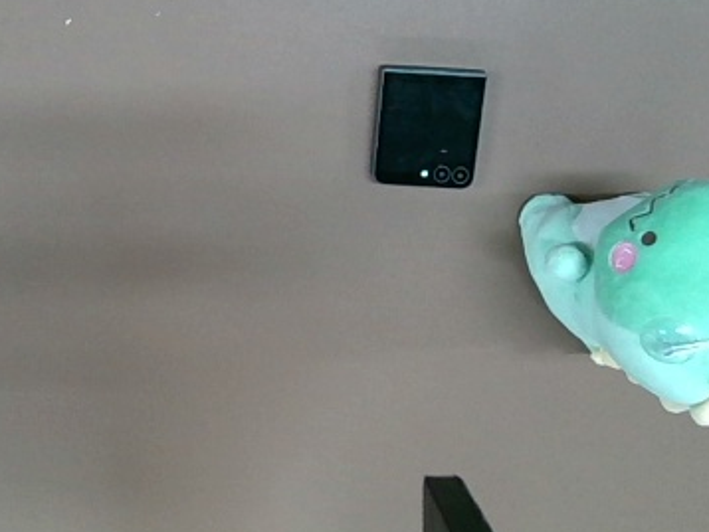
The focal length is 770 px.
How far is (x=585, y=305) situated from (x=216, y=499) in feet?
1.09

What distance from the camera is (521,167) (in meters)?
0.56

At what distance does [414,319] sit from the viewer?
596 mm

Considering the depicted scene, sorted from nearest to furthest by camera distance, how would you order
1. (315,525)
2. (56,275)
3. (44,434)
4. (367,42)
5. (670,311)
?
(670,311), (367,42), (56,275), (44,434), (315,525)

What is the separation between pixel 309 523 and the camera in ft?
2.12

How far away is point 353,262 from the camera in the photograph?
0.58 meters

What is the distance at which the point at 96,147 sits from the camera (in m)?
0.53

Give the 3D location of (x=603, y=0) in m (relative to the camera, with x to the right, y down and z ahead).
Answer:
(0.166, -0.180, 0.532)

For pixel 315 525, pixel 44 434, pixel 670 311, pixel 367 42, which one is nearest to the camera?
pixel 670 311

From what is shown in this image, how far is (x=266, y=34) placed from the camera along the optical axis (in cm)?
51.8

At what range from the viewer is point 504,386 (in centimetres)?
62.0

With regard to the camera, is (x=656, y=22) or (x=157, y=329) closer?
(x=656, y=22)

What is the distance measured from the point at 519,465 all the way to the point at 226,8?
0.42 metres

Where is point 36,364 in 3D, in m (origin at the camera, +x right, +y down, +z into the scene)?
(-0.250, 0.079, 0.582)

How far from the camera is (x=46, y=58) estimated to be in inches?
20.01

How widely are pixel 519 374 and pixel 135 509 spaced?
329 millimetres

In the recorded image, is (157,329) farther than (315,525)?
No

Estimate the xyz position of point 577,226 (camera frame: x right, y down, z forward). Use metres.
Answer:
(0.140, -0.026, 0.512)

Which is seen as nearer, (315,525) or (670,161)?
(670,161)

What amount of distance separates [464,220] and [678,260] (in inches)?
7.02

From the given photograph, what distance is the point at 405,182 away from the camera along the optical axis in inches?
21.84

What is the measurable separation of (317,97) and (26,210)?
231mm

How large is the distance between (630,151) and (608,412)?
0.21m
